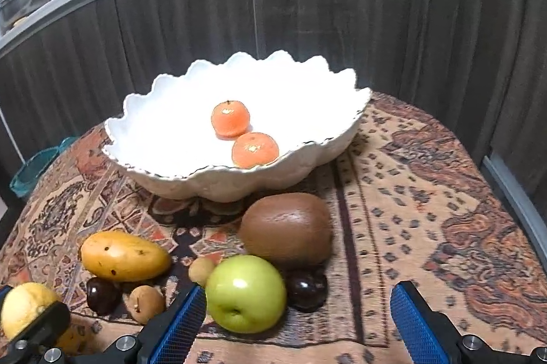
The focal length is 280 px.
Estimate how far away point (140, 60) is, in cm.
65.1
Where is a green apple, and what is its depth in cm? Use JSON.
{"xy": [246, 294], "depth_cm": 14.5}
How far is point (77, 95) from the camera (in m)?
0.701
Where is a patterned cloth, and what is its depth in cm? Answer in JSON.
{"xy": [408, 213], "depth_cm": 23.4}
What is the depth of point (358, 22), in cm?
59.4
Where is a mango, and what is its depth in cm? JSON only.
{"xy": [124, 255], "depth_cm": 16.7}
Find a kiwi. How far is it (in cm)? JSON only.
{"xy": [287, 228], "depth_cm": 17.1}
